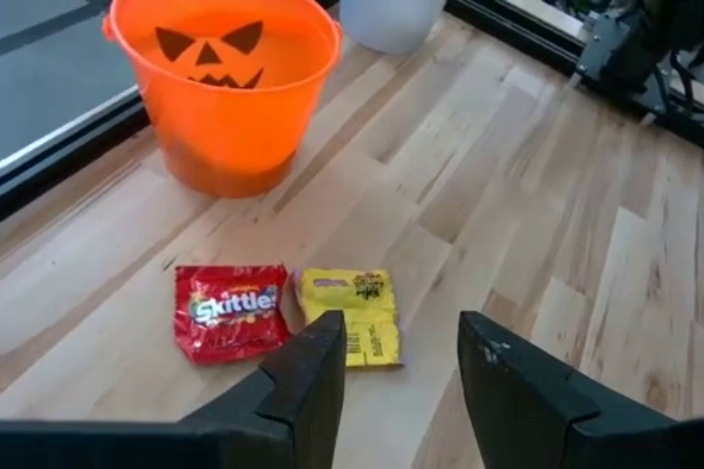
<question>Tell me how wide the red packet at <233, 310> is. Measure in centimetres. No need to be exact.</question>
<answer>7</answer>
<question>Report the point-to-point distance between the red packet at <233, 310> and the counter at <588, 282>. Measure in centimetres. No need to be exact.</question>
<answer>31</answer>
<question>What depth does the camera see the counter at <588, 282> at? Measure in centimetres. No need to be exact.</question>
<answer>41</answer>
